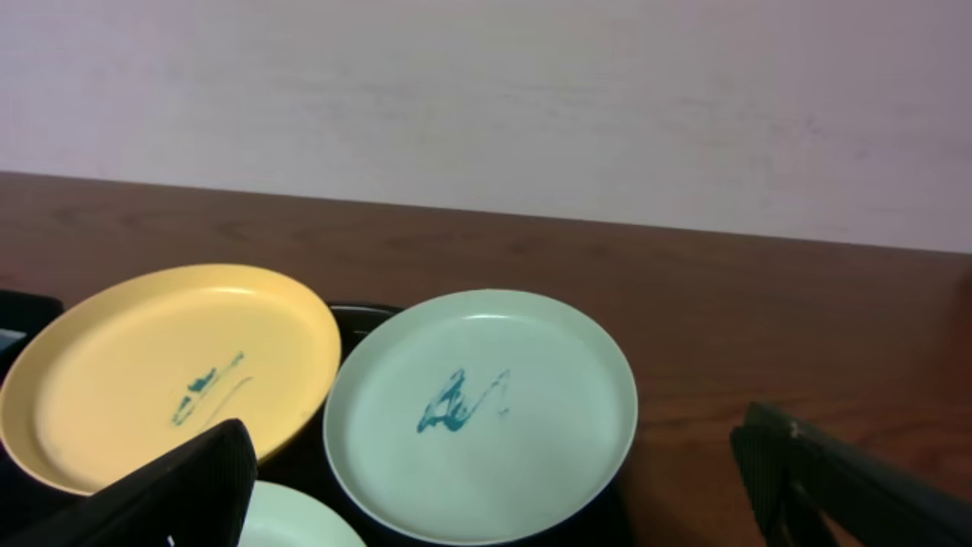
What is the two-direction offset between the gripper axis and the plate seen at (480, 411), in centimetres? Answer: left: 0.2cm / down: 14.6cm
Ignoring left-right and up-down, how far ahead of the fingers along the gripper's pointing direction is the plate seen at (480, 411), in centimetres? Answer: about 18.4cm
